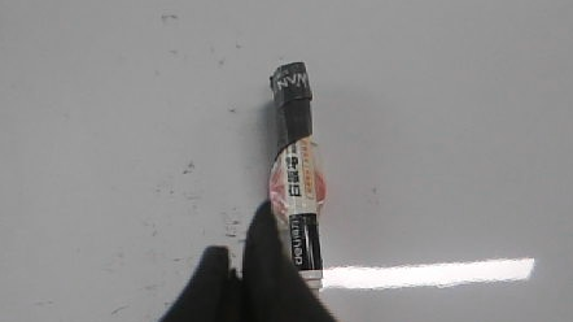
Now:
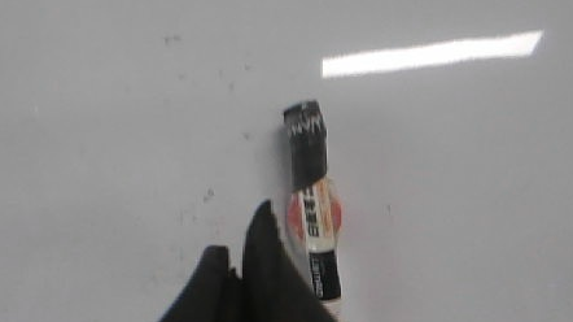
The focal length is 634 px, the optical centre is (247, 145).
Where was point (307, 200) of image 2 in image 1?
[290, 158]
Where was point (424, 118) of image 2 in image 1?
[409, 101]
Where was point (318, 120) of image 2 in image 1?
[304, 78]
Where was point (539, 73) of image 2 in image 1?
[519, 62]
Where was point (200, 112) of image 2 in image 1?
[188, 86]
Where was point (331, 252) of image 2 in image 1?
[312, 216]
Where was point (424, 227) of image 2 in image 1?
[412, 210]
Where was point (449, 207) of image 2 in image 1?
[437, 189]
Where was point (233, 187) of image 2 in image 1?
[215, 161]
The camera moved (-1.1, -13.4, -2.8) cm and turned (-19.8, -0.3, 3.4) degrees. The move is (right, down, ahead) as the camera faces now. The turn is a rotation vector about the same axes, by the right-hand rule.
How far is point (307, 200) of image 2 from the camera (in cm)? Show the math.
Match in image 1: (290, 158)
Lens distortion: small
Without the rotation = (290, 158) rotated by (19.8, 0.3, -3.4) degrees = (290, -72)
Parallax in y = -72 - 200 = -272 px
Pixels from centre = -72 - 145 = -217 px
Depth = (focal length × move down - pixels from centre × move ahead) / parallax = (634 × (-13.4) - (-217) × (-2.8)) / (-272) = (-8495.6 - 607.6) / (-272) = -9103.2 / (-272) = 33.5 cm
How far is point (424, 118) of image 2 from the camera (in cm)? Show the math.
Match in image 1: (409, 101)
Lens distortion: small
Without the rotation = (409, 101) rotated by (19.8, 0.3, -3.4) degrees = (418, -145)
Parallax in y = -145 - 118 = -263 px
Pixels from centre = -145 - 145 = -290 px
Depth = (focal length × move down - pixels from centre × move ahead) / parallax = (634 × (-13.4) - (-290) × (-2.8)) / (-263) = (-8495.6 - 812) / (-263) = -9307.6 / (-263) = 35.4 cm
